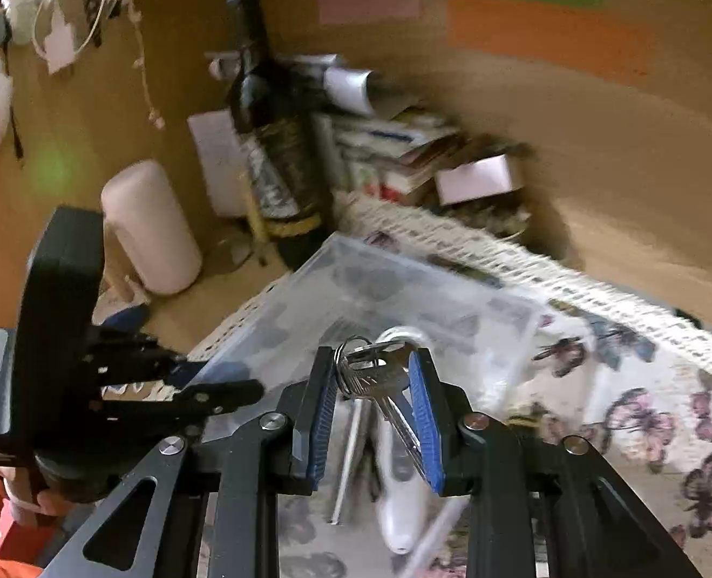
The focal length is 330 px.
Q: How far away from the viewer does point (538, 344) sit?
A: 24.4 centimetres
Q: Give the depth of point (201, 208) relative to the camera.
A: 40.3 centimetres
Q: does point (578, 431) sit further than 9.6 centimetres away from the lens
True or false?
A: true
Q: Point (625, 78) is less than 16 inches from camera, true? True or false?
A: true
